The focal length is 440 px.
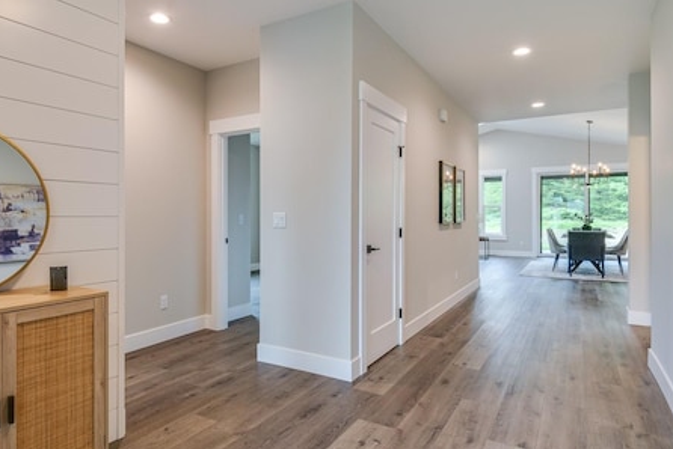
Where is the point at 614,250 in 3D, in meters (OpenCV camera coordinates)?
(5.43, 0.49, 8.96)

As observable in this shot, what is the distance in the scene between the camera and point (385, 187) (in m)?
3.65

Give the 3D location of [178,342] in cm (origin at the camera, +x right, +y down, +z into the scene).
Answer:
(-144, 107, 394)

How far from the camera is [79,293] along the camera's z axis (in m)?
1.75

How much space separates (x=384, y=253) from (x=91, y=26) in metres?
2.58

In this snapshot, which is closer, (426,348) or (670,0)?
(670,0)

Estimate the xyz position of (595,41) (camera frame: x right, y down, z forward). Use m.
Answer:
(2.26, -1.62, 3.89)

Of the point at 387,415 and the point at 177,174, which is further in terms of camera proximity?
the point at 177,174

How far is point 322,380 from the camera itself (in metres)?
3.14

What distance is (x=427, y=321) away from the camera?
4.72 meters

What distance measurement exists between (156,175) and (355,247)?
2001mm

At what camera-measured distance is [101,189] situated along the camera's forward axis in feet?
6.70

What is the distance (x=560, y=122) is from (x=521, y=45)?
21.3ft

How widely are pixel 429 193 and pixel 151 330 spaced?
3.09 metres

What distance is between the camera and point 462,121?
6.23m

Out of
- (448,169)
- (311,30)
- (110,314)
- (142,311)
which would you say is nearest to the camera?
(110,314)

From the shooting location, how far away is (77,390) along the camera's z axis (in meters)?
1.70

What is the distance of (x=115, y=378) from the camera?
214 centimetres

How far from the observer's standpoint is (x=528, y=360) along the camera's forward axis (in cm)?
367

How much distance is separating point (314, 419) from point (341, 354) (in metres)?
0.64

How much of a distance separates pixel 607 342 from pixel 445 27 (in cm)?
316

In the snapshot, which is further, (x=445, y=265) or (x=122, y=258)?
(x=445, y=265)

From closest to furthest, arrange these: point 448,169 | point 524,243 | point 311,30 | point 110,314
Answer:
point 110,314 < point 311,30 < point 448,169 < point 524,243
